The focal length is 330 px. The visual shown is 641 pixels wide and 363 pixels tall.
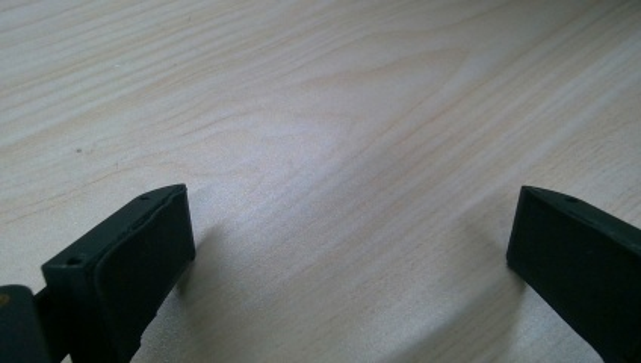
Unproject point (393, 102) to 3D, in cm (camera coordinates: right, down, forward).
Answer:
(2.8, -3.0, 12.4)

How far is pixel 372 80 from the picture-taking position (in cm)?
12.8

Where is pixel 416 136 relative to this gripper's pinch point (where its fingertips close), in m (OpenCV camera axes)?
(0.025, -0.024, 0.005)

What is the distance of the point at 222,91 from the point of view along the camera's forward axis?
0.13 metres

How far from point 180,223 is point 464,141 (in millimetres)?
97

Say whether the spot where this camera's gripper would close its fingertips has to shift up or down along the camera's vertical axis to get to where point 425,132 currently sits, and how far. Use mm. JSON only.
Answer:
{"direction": "up", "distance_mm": 25}

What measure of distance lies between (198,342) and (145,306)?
0.03 metres

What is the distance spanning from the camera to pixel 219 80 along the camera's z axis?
130 mm

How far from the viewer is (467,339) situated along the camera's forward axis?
3.53 inches

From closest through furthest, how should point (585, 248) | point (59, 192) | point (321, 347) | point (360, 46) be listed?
1. point (585, 248)
2. point (321, 347)
3. point (59, 192)
4. point (360, 46)

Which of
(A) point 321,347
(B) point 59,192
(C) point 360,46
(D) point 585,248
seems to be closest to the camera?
(D) point 585,248

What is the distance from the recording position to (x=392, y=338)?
0.09m

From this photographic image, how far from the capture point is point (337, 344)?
0.294 ft

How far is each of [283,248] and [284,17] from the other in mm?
104

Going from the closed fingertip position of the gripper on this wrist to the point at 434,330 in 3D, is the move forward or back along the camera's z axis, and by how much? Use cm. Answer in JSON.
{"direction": "back", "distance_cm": 2.3}

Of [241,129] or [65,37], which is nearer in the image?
[241,129]

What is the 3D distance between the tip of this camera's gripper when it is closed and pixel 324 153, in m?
0.02

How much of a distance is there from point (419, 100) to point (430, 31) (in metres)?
0.04

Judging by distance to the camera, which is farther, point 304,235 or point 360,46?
point 360,46

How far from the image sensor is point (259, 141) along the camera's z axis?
0.12m

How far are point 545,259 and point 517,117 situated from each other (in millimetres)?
64

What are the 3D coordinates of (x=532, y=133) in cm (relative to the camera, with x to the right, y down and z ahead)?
(7.7, -1.7, 11.8)

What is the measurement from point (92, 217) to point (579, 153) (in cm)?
16.7

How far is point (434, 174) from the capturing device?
4.41 inches

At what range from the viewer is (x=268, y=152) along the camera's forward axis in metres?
0.12

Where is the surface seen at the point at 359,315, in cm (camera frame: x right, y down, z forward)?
(1.1, 3.8, 9.3)

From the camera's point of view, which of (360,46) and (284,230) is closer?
(284,230)
